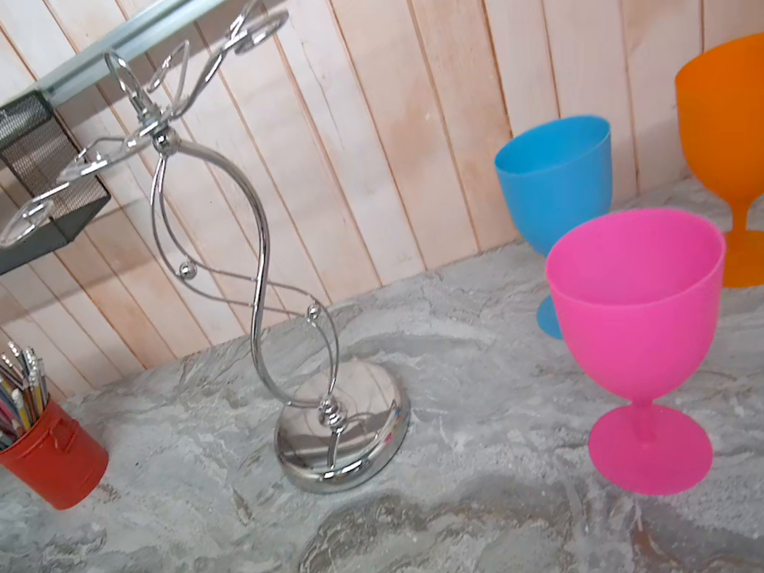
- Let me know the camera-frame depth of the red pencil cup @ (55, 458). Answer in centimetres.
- The camera is 60.8 centimetres from the red pencil cup @ (55, 458).
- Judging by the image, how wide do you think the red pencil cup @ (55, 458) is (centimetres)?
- Looks like 10.7 centimetres.
